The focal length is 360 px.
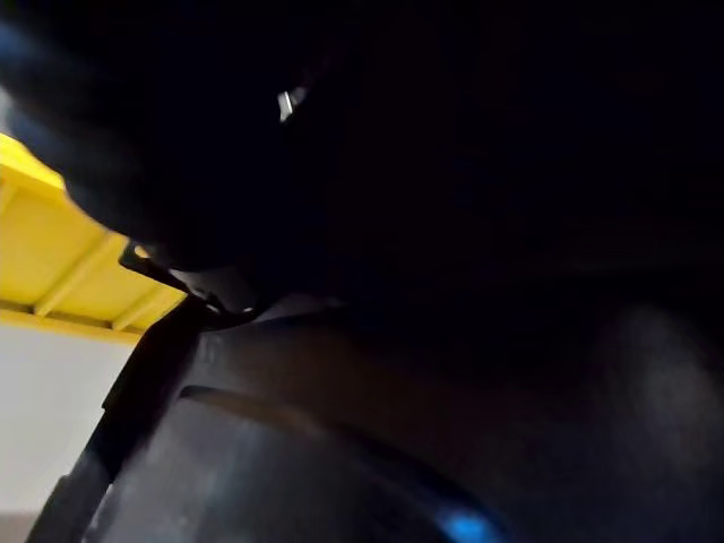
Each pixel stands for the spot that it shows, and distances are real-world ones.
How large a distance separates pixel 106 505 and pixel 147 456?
0.045 m

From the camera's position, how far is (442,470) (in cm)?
9.9

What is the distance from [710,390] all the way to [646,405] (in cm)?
1.8

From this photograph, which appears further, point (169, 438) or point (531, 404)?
point (169, 438)

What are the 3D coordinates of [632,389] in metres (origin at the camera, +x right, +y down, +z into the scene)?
(0.073, 0.026, 0.090)

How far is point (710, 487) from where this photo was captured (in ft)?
0.347

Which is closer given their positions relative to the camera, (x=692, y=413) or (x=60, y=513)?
(x=692, y=413)

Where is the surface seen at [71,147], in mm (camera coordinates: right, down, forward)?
(-80, -41, 103)

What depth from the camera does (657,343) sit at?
9.1 centimetres

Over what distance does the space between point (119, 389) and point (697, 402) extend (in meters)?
0.252

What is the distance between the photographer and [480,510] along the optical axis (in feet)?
0.309

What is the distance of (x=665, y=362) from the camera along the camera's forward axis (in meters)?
0.090

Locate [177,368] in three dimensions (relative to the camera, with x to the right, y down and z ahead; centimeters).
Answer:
(-9.8, 4.6, 20.7)

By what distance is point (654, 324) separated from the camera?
3.60 inches

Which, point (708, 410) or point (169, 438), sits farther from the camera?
point (169, 438)

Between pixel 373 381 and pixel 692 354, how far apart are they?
84mm

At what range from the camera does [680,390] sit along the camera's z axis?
91 mm

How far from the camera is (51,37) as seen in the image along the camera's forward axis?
82 millimetres

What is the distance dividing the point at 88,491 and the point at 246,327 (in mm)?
126

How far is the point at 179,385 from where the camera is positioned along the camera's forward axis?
199 mm
